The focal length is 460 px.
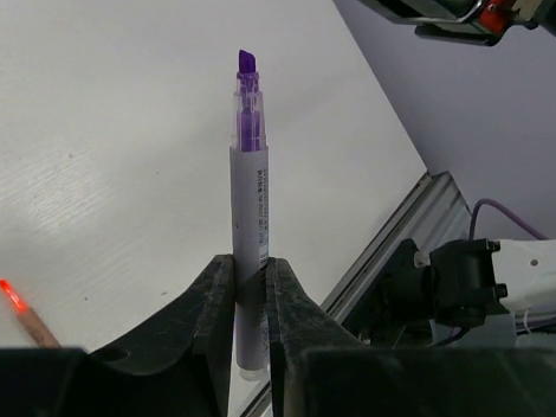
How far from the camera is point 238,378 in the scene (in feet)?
1.35

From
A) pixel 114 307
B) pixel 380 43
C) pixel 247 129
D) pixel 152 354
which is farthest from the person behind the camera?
pixel 380 43

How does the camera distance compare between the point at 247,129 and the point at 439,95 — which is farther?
the point at 439,95

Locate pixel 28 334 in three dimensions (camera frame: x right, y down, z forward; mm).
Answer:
(-170, 86, 309)

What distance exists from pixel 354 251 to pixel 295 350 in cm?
50.7

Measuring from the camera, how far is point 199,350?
78mm

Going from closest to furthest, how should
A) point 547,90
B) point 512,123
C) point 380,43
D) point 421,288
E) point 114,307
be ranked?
point 114,307 < point 421,288 < point 547,90 < point 512,123 < point 380,43

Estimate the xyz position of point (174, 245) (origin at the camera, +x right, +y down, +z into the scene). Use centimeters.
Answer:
(-9.1, 3.3, 40.5)

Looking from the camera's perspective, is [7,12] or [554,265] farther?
[554,265]

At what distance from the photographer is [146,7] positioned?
0.46 m

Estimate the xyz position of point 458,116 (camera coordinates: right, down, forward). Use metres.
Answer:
(0.284, -0.144, 0.734)

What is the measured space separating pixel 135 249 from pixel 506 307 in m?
0.36

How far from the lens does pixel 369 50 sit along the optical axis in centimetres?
76.1

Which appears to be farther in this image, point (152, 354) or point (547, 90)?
point (547, 90)

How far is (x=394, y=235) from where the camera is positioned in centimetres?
63.0

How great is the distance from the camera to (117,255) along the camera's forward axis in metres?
0.37

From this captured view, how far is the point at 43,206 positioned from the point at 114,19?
7.78 inches

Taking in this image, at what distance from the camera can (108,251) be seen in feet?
1.19

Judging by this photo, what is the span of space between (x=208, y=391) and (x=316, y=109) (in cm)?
54.1

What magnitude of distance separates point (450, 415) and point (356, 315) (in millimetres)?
514

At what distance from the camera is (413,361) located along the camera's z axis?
0.109 feet

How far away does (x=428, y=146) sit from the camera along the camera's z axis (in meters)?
0.78

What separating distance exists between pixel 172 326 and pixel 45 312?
0.915 feet
